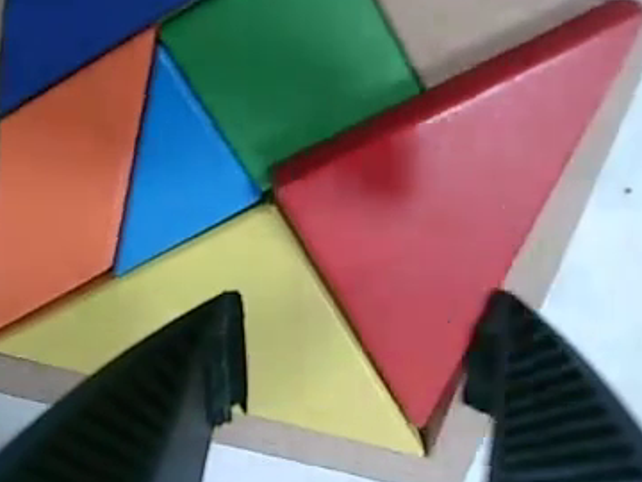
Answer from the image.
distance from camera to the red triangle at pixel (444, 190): 15.9 cm.
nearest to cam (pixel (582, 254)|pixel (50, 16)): Pixel (50, 16).
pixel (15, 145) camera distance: 15.2 cm.
